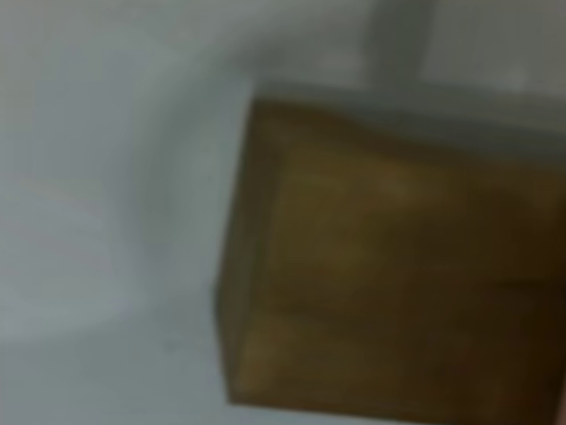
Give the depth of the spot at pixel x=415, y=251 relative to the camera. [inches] I'd estimate 4.7 inches.
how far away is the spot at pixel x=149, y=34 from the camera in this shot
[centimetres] Depth: 13.4 centimetres.
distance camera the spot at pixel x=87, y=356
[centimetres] It's about 14.9 centimetres away.
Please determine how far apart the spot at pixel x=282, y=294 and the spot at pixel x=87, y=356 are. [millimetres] Best guess: 46 millimetres.
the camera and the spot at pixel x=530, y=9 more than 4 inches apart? Yep
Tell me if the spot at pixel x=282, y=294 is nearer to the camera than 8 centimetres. Nope
